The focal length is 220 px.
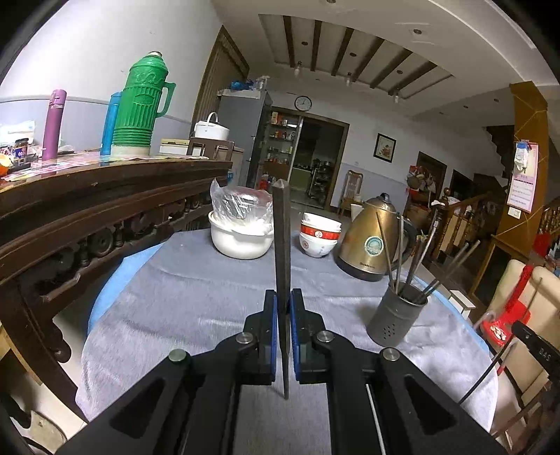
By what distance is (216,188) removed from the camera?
483 mm

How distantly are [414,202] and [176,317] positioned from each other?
551.2 cm

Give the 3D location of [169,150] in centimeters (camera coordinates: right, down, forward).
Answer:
(-91.1, -74.4, 151.3)

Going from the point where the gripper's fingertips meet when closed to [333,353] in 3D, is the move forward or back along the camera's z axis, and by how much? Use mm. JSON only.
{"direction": "back", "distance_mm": 61}

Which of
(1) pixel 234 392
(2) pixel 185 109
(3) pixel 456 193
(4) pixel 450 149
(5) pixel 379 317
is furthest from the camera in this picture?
(4) pixel 450 149

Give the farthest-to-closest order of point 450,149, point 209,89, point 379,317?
point 450,149
point 209,89
point 379,317

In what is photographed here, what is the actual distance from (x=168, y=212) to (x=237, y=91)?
274.3 cm

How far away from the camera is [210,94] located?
7.361 ft

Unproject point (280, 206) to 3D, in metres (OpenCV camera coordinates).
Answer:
(0.001, -0.013, 0.085)

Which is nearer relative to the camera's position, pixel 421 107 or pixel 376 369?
pixel 376 369

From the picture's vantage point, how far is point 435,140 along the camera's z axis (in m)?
3.806

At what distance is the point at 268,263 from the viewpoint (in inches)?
20.86

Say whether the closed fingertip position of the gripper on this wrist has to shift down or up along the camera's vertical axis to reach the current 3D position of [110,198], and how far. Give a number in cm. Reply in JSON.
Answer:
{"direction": "up", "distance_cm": 11.0}

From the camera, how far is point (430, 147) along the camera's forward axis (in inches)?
153.59

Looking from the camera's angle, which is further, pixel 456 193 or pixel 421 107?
pixel 421 107

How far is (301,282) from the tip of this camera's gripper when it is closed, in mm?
347

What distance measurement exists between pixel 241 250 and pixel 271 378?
43.2 cm

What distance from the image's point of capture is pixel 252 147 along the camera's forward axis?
267.7 centimetres

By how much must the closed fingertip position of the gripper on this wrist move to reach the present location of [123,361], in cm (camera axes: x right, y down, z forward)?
(-19.2, 11.5, 5.0)

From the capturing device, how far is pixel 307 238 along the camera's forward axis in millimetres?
588

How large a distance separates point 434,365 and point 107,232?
0.665 metres

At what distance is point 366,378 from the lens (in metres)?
0.065

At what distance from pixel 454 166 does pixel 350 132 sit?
3004 mm

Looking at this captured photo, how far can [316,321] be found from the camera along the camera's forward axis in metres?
0.093

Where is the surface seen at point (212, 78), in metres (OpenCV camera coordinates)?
(-0.859, -2.078, 2.086)

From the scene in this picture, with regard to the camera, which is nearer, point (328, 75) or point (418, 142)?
point (328, 75)

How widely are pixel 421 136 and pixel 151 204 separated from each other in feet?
18.195
